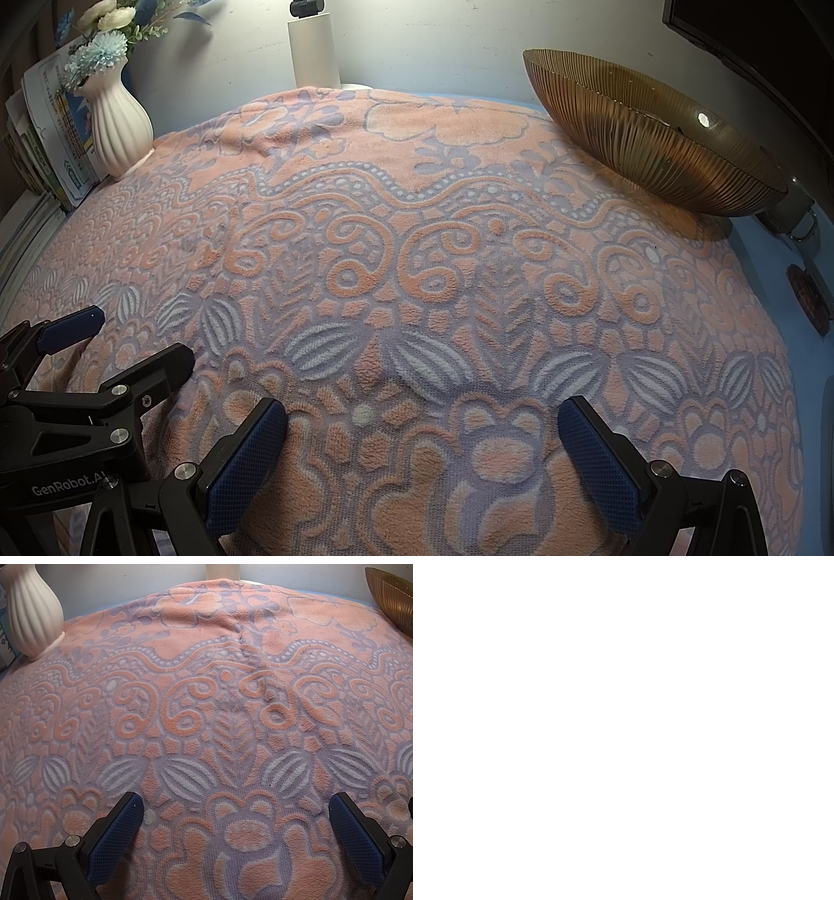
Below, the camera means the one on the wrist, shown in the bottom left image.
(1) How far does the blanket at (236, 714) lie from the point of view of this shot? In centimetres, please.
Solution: 13.8 cm
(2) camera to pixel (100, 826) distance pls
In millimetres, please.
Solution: 80 mm
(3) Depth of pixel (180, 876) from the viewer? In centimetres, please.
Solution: 8.6 cm
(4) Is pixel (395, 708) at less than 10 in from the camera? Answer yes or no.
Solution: yes
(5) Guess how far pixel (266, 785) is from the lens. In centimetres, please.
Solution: 10.9 cm
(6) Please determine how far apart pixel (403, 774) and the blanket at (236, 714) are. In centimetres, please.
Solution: 11.9 cm
